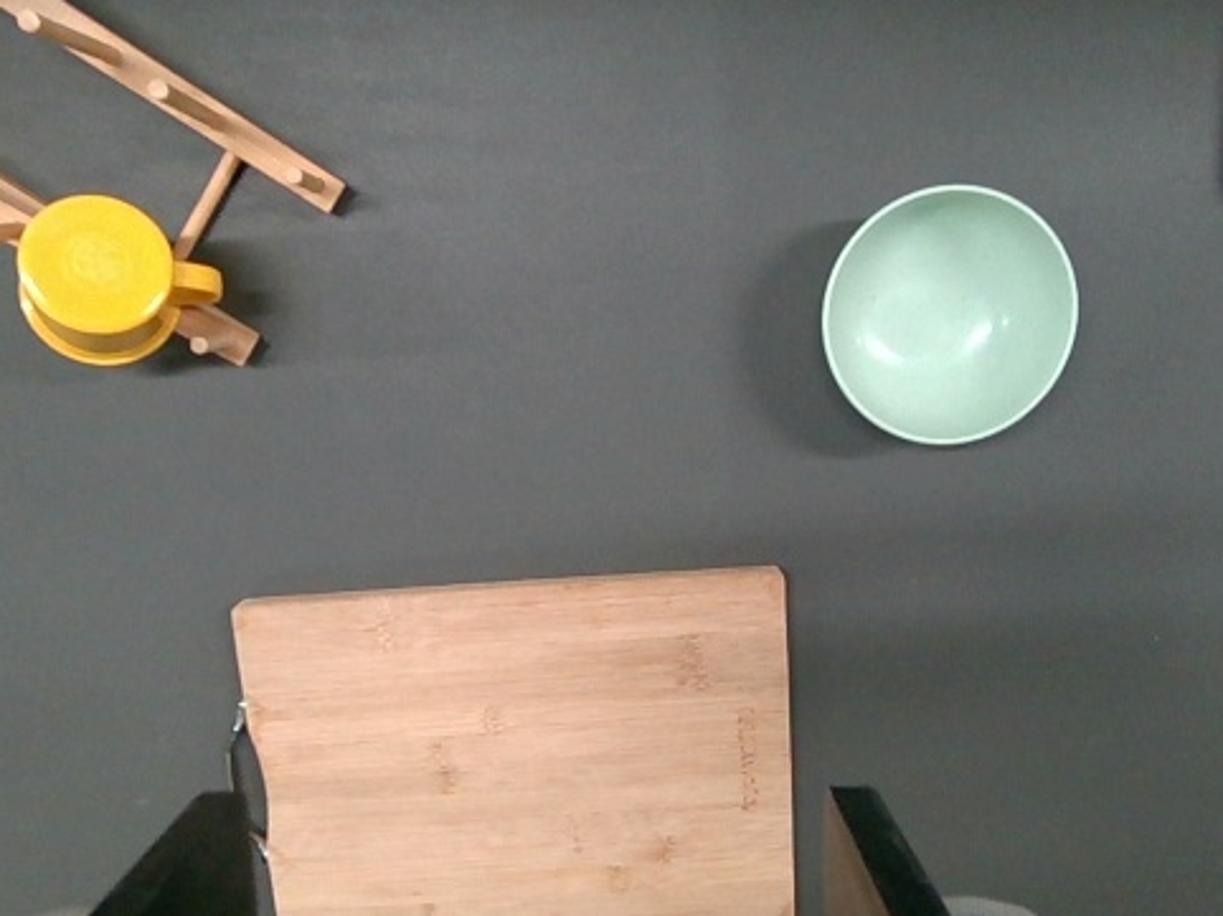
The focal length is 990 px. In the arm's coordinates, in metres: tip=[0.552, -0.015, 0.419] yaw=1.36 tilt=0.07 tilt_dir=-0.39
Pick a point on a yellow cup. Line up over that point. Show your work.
Yellow cup: at (102, 290)
Where the gripper would land: (595, 472)
Offset right in the picture ≈ -0.227 m
Offset up in the picture ≈ 0.108 m
Picture right, in the arm's axes = (cos(yaw), sin(yaw)) = (cos(1.36), sin(1.36)) = (0.209, 0.978)
Picture up, in the arm's axes = (-sin(yaw), cos(yaw)) = (-0.978, 0.209)
Move = offset right × picture right + offset up × picture up = -0.227 × (0.209, 0.978) + 0.108 × (-0.978, 0.209) = (-0.153, -0.199) m
New position = tip + move = (0.552, -0.015) + (-0.153, -0.199) = (0.399, -0.214) m
Distance to move = √((-0.153)² + (-0.199)²) = 0.251 m
Lined up before moving (within 0.02 m)? 0.251 ≥ 0.02, so no
